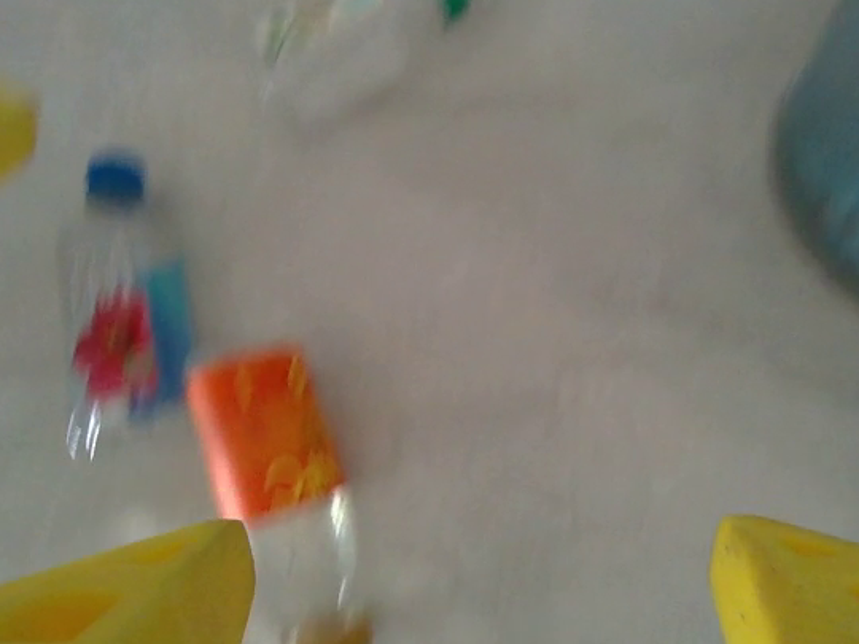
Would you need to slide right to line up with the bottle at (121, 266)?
No.
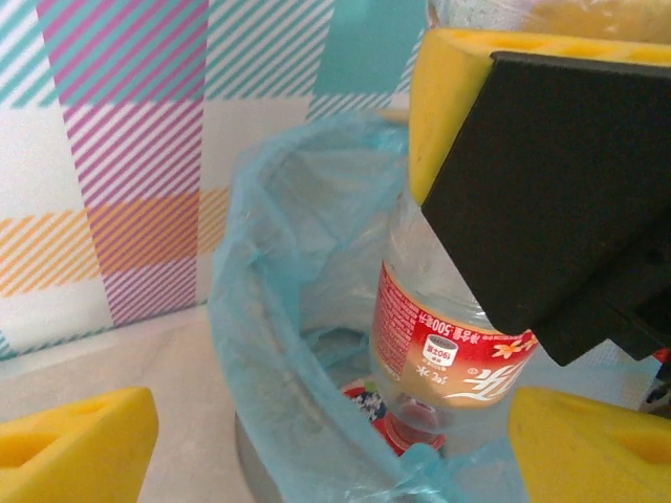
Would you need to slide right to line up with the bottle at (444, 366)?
Yes.
